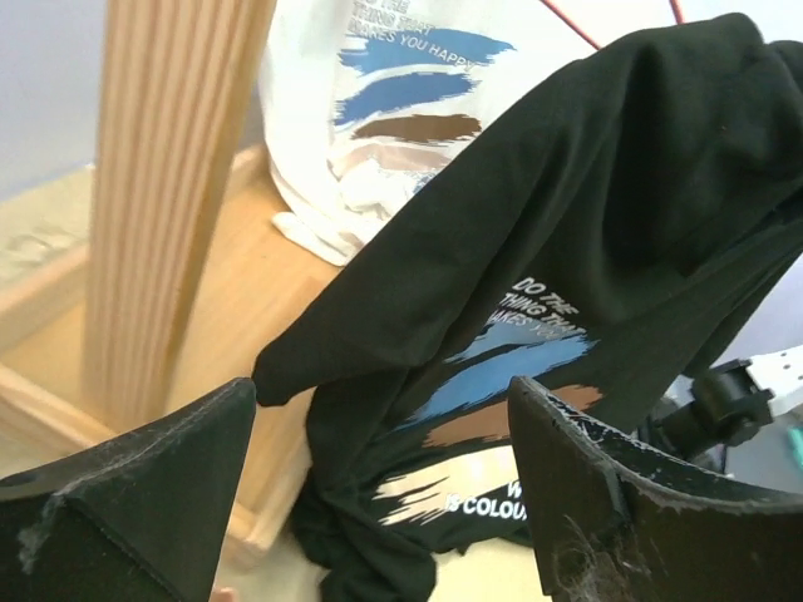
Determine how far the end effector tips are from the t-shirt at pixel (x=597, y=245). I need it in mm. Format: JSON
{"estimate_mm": 165}
